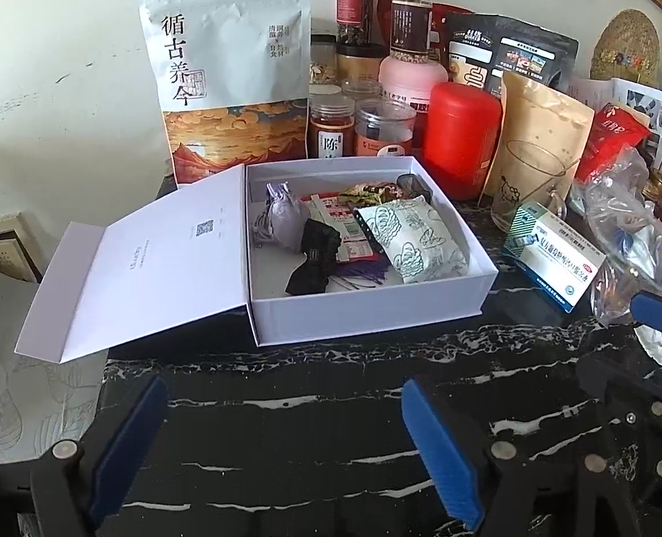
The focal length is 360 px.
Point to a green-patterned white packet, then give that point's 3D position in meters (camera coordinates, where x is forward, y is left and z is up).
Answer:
(412, 246), at (0.328, -0.077, 0.021)

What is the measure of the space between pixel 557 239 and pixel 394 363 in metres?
0.234

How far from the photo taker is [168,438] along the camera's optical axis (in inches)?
9.33

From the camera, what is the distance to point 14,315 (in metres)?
0.569

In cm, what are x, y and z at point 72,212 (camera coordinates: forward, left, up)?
(64.3, 58.3, 13.3)

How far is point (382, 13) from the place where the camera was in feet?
1.545

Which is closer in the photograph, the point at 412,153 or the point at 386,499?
the point at 386,499

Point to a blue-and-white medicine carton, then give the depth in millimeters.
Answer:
(553,257), 351 millimeters

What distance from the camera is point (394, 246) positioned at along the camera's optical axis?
0.342m

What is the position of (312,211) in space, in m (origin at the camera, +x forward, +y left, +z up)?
(0.434, 0.022, 0.071)

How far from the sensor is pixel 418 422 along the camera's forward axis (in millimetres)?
101

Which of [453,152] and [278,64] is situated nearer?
[278,64]

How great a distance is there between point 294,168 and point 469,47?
348 mm

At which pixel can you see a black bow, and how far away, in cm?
(314,257), 36.1 cm

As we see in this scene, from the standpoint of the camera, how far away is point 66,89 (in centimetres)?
46.3

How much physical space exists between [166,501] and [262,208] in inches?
14.00

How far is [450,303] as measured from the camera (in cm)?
32.1

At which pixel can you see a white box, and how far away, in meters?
(366, 309), 0.300 meters

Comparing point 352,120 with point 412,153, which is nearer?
point 352,120

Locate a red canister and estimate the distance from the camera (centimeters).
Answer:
(461,136), 42.4 centimeters

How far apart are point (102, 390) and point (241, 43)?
0.395 meters

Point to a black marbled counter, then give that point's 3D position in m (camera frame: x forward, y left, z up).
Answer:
(320, 424), at (0.259, 0.006, -0.122)

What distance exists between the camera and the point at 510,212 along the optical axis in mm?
425
